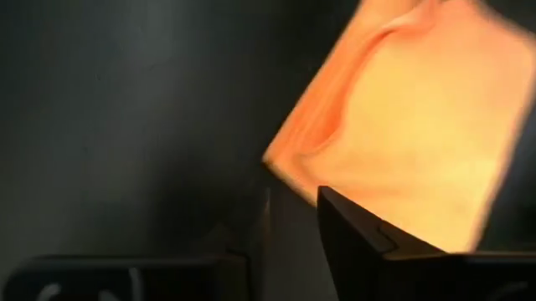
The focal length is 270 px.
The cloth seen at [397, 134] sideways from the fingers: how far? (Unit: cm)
Right by 7.9 cm.

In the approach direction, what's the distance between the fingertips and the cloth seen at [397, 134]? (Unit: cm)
Around 8.7 cm.

